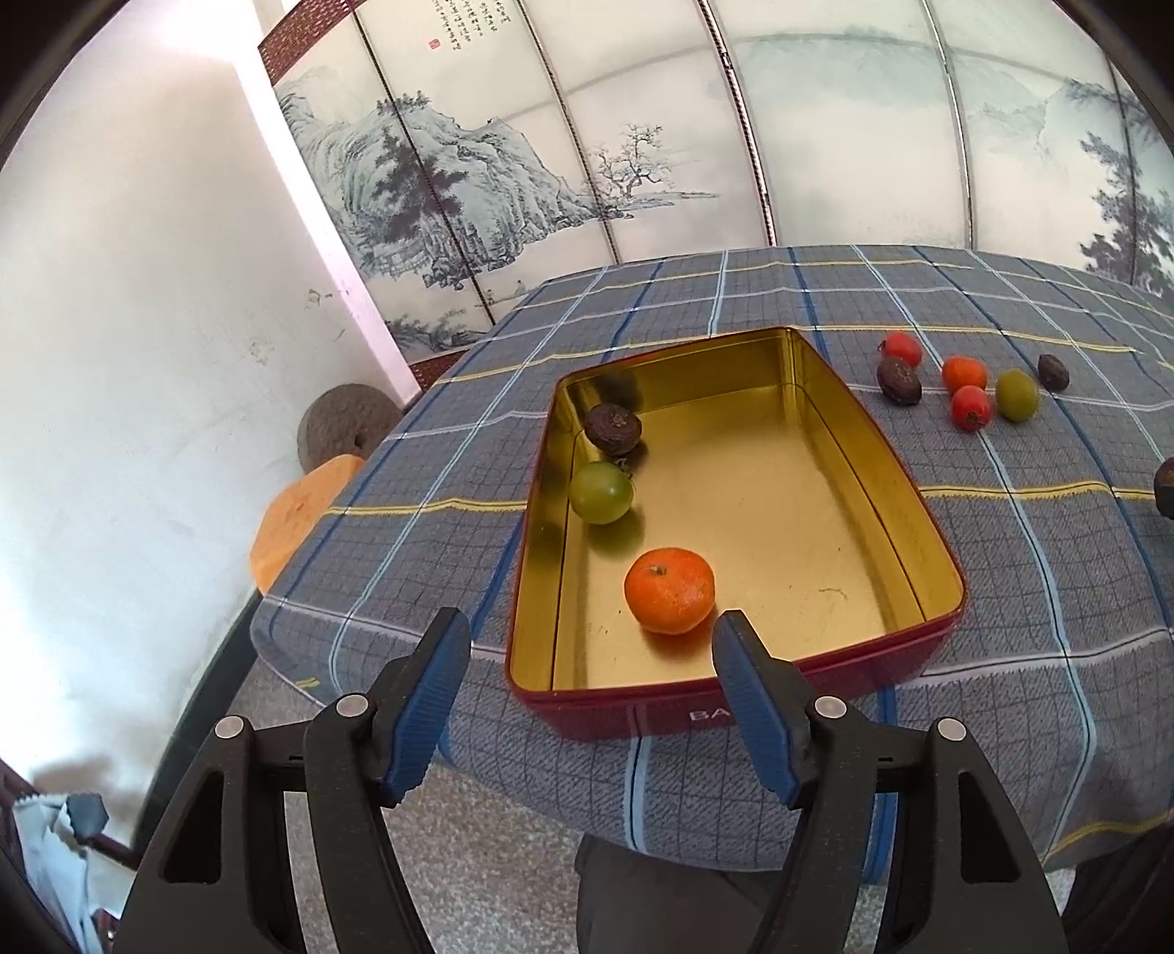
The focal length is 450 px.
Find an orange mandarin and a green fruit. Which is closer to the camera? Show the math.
Orange mandarin: pixel (668, 591), depth: about 18.4 cm
Green fruit: pixel (600, 493), depth: about 24.6 cm
Compare the depths: 18.4 < 24.6
Answer: orange mandarin
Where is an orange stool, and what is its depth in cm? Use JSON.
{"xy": [294, 528], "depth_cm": 74.0}
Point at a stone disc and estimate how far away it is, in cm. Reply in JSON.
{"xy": [345, 436], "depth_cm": 147.0}
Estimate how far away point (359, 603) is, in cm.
28.1
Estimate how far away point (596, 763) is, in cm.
16.8
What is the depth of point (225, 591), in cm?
112.3
